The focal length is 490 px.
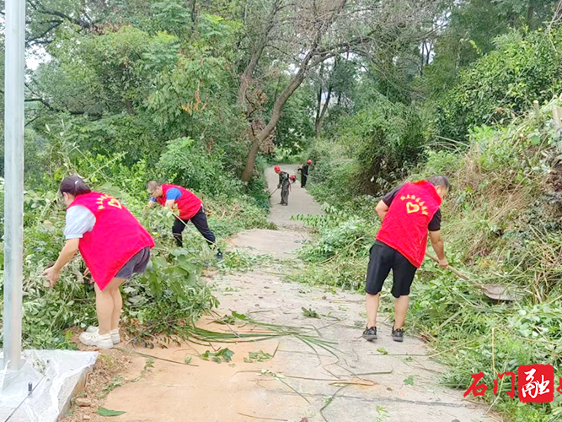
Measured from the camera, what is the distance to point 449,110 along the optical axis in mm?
13667

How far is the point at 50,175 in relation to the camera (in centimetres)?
790

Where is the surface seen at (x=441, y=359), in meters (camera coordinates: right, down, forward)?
(1.46, 1.35, 4.43)

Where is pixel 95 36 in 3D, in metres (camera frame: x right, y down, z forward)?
(-5.53, -5.19, 14.38)

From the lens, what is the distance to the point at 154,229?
572 centimetres

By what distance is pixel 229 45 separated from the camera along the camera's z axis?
15862 mm

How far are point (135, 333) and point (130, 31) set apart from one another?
12.0 metres

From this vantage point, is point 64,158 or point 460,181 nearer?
point 64,158

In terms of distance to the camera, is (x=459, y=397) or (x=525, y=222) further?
(x=525, y=222)

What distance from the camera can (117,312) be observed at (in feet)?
13.2

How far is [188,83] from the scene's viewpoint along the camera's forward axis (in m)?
13.8

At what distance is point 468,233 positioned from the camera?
7.30 meters

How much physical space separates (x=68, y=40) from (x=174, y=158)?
16.6 feet

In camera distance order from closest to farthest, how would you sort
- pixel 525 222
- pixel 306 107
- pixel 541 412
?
pixel 541 412
pixel 525 222
pixel 306 107

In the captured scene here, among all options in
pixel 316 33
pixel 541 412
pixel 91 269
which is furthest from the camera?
pixel 316 33

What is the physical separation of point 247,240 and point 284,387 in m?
8.11

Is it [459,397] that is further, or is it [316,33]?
[316,33]

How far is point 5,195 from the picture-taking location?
8.85 feet

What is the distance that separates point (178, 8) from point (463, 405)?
14.2 m

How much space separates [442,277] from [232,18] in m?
14.5

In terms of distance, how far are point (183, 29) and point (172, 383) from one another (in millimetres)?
13620

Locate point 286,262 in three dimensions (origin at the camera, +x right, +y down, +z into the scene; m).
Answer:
(0.11, 0.99, 9.31)

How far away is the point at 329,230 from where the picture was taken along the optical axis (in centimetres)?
1022
